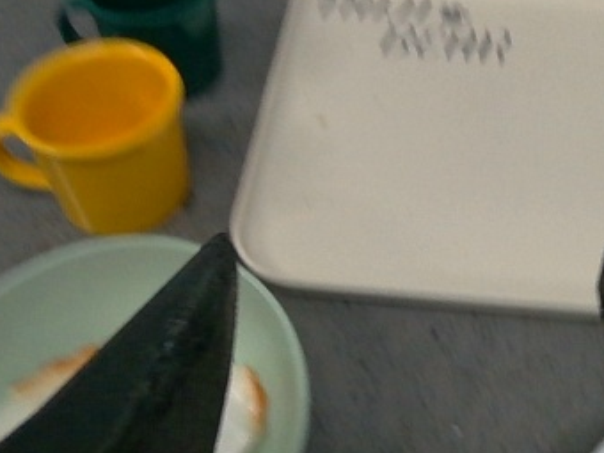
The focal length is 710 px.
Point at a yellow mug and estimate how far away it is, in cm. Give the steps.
Pixel: (93, 109)
Endpoints: (22, 73), (188, 186)
Apparent span = sqrt((188 - 22)**2 + (186 - 73)**2) = 201 px
Actual span ~ 9.6 cm
Distance = focal length * actual span / apparent span = 710 * 9.6 / 201 = 33.9 cm
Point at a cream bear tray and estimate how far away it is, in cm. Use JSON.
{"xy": [464, 127], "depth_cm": 41.6}
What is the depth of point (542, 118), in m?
0.424
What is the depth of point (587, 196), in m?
0.380
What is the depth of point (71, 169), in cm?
31.1
